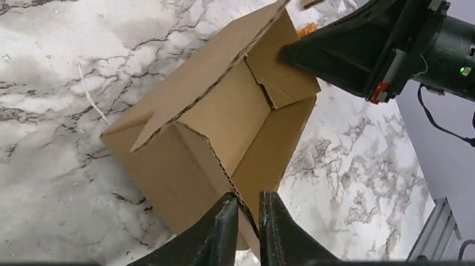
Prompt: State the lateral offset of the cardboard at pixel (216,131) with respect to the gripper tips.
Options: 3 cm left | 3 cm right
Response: 3 cm left

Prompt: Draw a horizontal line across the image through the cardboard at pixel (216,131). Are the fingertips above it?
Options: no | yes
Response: no

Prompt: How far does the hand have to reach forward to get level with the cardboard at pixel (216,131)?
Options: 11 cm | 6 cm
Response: 11 cm

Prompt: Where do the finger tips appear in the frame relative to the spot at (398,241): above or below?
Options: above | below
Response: above

